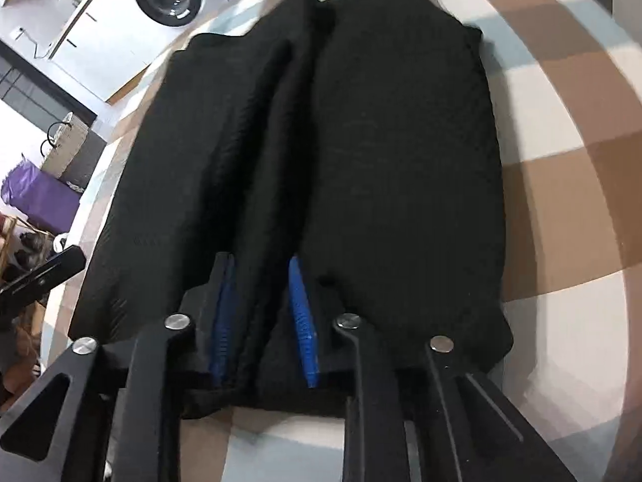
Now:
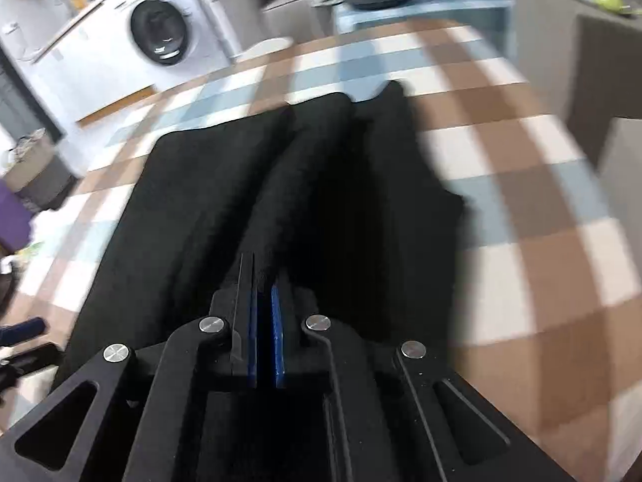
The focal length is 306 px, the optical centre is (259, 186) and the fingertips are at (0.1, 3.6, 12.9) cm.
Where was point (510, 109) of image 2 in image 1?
out of view
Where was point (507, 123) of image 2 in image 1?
out of view
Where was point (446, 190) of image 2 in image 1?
[460, 25]
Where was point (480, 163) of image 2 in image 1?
[488, 6]
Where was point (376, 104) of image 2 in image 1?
out of view
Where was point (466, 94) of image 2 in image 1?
out of view
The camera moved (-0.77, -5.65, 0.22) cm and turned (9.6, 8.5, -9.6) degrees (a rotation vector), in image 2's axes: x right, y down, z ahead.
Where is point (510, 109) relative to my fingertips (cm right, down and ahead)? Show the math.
Same point in image 1: out of view, so can't triangulate
Depth: about 19.7 cm
Right of the camera: about 22.2 cm
Down from the camera: about -6.8 cm
Offset = (right, down, depth) - fingertips = (22.2, -6.8, 19.7) - (0.1, 3.6, 12.9) = (22.1, -10.4, 6.8) cm
Between the fingers? no
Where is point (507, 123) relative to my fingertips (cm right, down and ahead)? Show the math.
Same point in image 1: out of view, so can't triangulate
Depth: about 19.1 cm
Right of the camera: about 20.9 cm
Down from the camera: about -5.4 cm
Offset = (right, down, depth) - fingertips = (20.9, -5.4, 19.1) - (0.1, 3.6, 12.9) = (20.8, -9.0, 6.2) cm
Between the fingers? no
